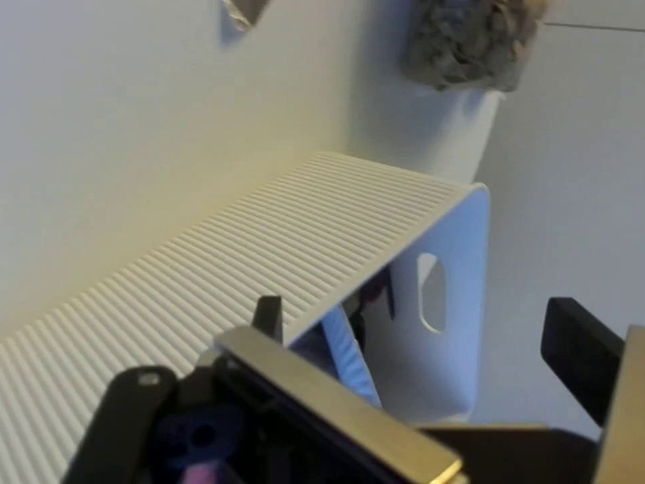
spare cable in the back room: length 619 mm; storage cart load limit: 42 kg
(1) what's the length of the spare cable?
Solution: The spare cable is 619 mm long.
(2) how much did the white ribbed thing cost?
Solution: Can't tell from the photo.
(3) Is the ribbed container wall seen at (213, 241) located more distant from the camera compared to the spot at pixel (615, 296)?
Solution: No.
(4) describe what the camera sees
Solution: A white ribbed bin or shelf-like object with an oval cutout in its end sits in front of the gripper, with a few items inside it and a clear bag or container of brownish bits near the top of the view.
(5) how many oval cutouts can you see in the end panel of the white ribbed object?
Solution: There is one oval cutout visible.
